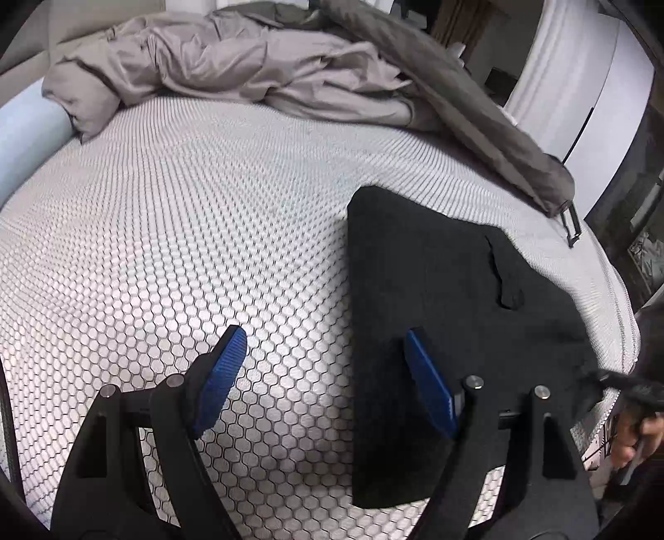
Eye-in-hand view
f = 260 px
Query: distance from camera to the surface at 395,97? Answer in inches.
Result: About 18.2 inches
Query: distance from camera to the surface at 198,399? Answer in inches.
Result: About 2.6 inches
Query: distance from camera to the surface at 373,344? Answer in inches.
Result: About 5.0 inches
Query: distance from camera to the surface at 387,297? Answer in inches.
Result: About 5.7 inches
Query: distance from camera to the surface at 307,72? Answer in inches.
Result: About 16.5 inches
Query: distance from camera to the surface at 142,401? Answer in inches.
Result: About 2.4 inches
